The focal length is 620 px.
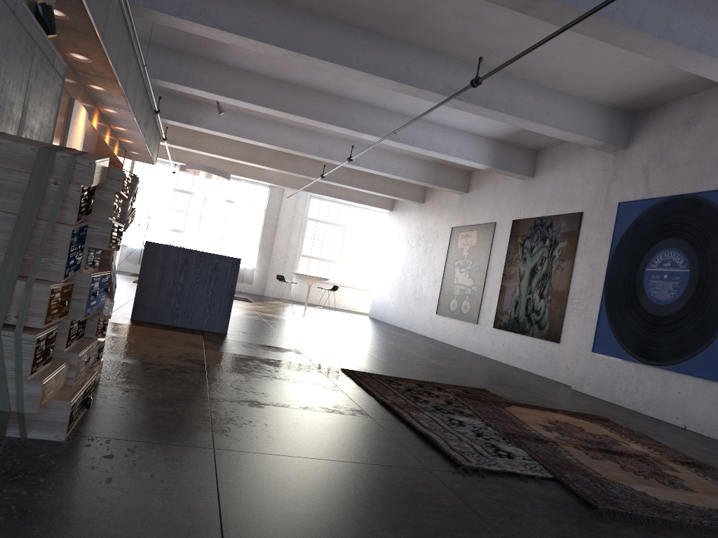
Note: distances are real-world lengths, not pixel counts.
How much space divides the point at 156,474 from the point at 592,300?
7455 millimetres

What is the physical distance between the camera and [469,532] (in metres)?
2.46

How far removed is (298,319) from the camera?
42.3ft

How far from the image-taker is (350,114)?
34.4ft

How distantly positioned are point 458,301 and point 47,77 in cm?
1034

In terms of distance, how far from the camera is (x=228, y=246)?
21.1 m

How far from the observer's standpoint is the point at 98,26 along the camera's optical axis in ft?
18.4

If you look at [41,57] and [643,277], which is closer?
[41,57]

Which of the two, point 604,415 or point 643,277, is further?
point 643,277

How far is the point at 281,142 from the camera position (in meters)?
13.0

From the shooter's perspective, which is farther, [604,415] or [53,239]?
[604,415]

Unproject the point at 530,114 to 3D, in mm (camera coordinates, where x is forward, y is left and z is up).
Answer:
(8247, -1924, 2234)

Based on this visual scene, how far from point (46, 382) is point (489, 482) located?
83.9 inches

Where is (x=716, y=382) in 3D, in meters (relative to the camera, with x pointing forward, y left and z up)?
(6.56, -3.50, -1.06)

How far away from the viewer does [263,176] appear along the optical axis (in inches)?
731

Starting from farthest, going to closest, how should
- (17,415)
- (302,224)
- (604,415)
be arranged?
(302,224) → (604,415) → (17,415)

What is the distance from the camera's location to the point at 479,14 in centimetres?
661

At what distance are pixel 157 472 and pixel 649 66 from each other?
689 cm

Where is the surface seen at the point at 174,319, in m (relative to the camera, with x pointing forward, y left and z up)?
(7.58, 2.57, -0.45)

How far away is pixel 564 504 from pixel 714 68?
15.1ft

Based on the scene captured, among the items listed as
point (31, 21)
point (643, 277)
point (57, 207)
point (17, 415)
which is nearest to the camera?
point (17, 415)

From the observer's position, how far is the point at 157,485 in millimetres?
2344

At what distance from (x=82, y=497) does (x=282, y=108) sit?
8826 mm
